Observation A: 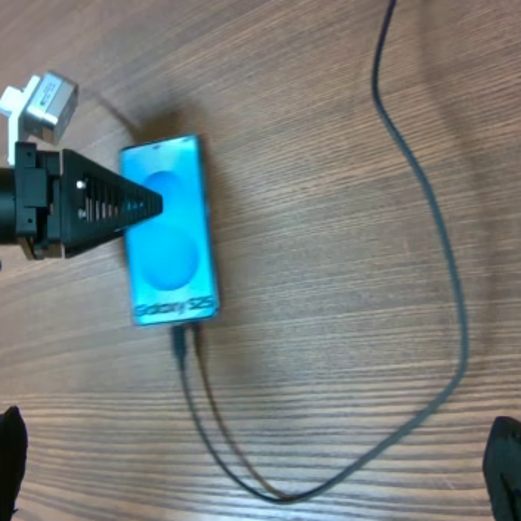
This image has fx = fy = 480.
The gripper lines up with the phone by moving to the left.
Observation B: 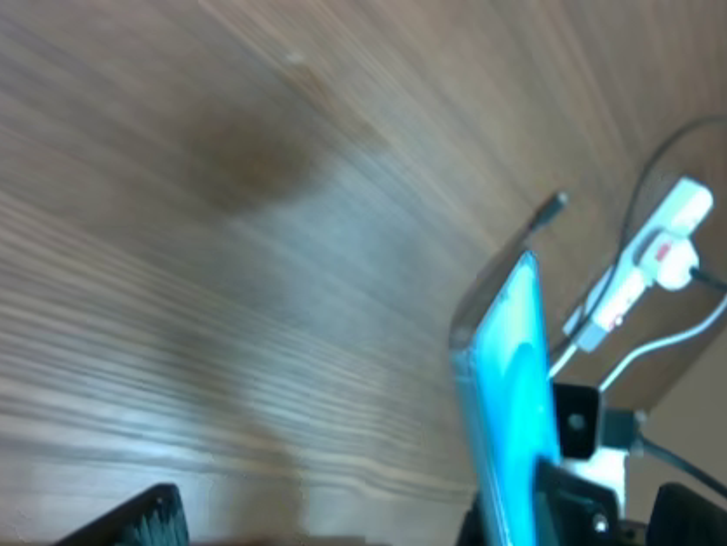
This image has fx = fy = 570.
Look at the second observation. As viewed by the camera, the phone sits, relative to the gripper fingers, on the right.
